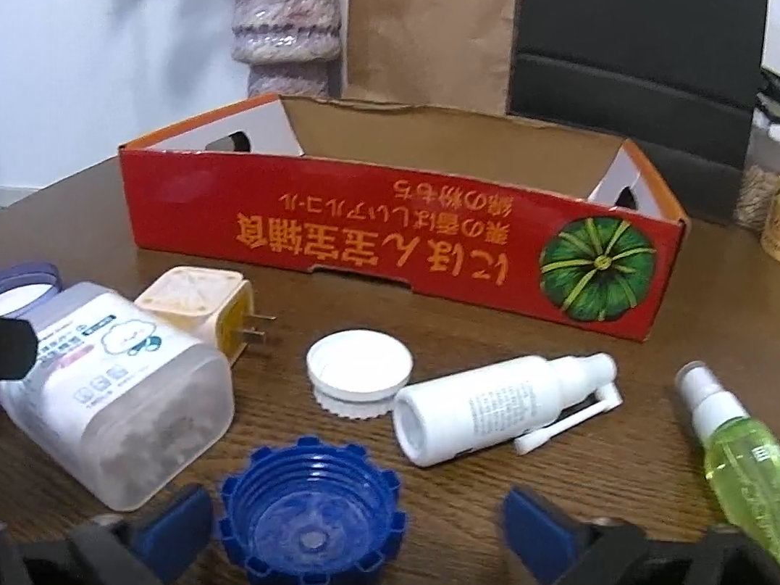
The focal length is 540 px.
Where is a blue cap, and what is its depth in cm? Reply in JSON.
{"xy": [310, 523], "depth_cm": 13.8}
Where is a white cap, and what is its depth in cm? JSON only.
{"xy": [359, 366], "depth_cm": 21.0}
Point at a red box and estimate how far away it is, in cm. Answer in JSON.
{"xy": [402, 244], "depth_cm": 27.5}
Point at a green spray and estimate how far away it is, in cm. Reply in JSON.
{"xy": [757, 486], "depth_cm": 14.4}
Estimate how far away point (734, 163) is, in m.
0.418
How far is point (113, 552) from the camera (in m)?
0.077
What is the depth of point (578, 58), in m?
0.436
